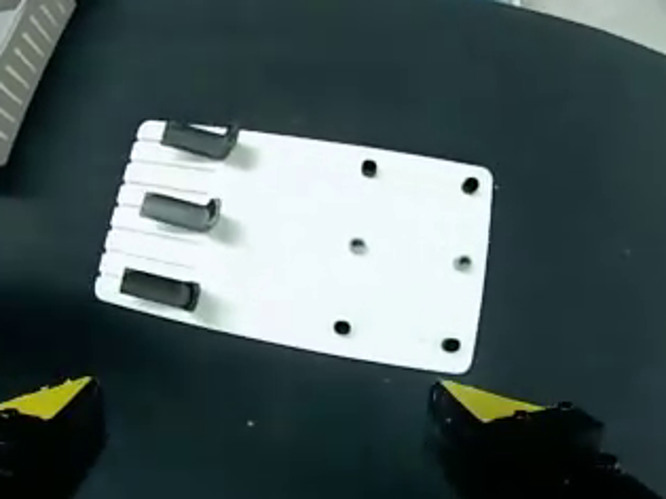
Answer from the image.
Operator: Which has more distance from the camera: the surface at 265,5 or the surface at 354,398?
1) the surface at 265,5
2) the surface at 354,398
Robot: 1)
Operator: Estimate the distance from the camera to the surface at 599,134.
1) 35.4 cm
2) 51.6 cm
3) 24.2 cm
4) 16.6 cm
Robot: 1)
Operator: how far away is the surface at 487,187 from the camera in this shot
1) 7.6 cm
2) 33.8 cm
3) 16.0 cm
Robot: 2)
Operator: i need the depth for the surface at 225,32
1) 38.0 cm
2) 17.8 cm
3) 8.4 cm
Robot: 1)
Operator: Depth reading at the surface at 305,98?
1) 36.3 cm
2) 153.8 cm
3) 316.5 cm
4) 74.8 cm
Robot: 1)
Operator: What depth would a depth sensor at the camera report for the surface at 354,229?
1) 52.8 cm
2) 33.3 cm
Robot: 2)
